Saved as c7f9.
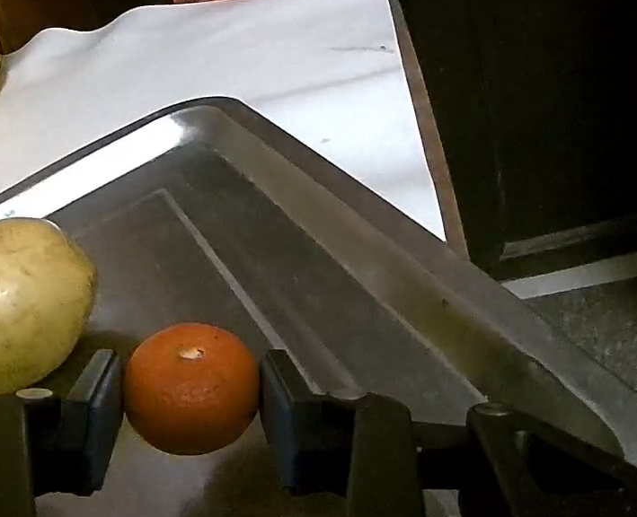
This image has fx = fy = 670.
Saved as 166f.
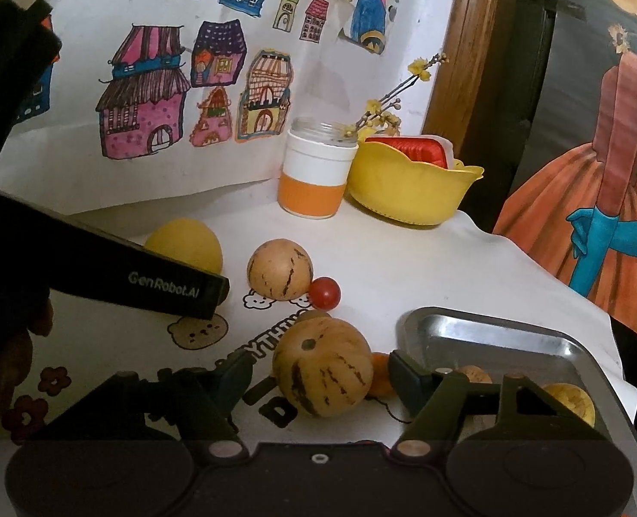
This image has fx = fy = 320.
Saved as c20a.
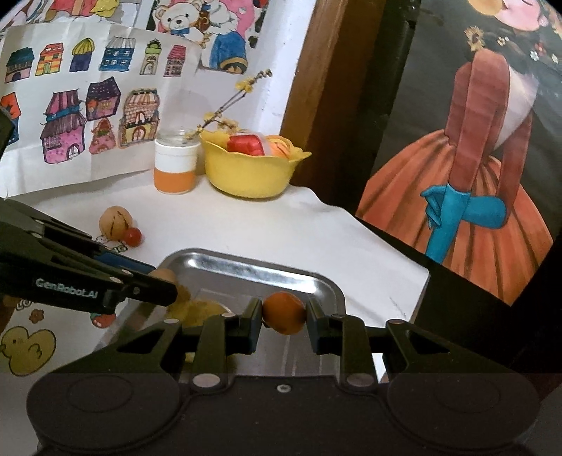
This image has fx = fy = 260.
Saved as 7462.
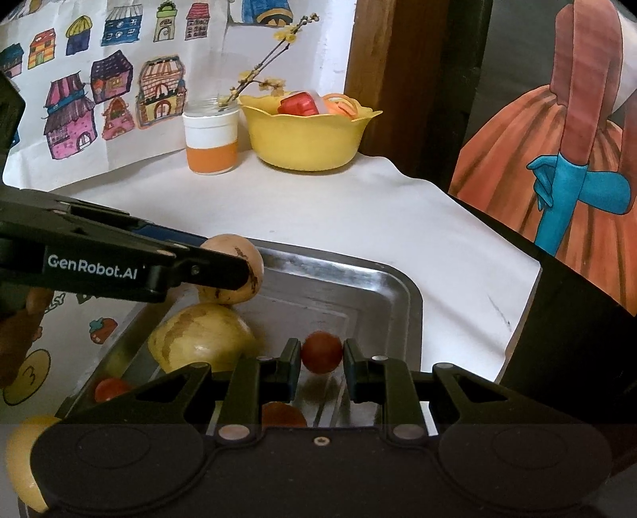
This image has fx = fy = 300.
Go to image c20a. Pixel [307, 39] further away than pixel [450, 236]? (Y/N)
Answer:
N
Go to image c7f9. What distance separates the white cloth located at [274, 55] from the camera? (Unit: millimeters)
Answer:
about 407mm
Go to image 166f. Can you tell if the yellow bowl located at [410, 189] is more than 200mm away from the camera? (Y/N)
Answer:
Y
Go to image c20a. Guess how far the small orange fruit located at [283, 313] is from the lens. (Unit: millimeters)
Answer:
about 134mm
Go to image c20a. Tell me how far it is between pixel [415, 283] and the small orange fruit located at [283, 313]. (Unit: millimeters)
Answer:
about 331mm
